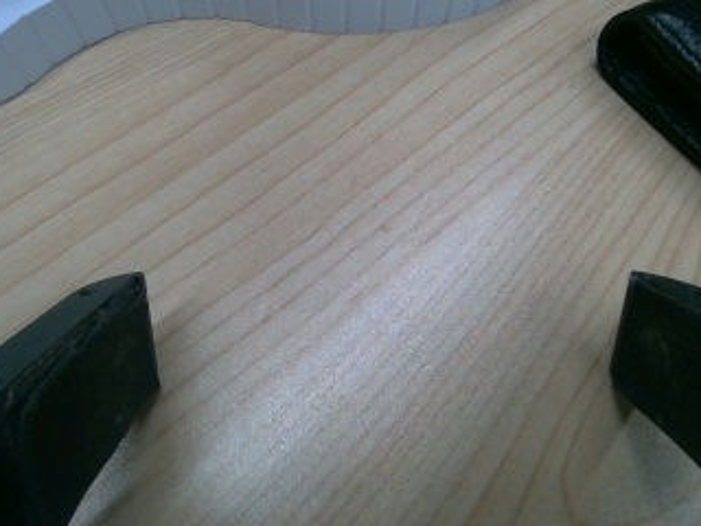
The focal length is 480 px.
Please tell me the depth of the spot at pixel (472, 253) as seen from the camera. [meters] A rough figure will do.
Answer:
0.11 m.
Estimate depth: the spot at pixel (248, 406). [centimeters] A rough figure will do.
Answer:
9 cm.
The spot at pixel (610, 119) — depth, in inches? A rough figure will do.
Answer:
5 in.
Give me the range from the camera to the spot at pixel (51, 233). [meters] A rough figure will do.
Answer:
0.11 m.
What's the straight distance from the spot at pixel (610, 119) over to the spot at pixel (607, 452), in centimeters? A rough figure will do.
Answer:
8 cm.
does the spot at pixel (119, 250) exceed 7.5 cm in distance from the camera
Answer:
Yes.
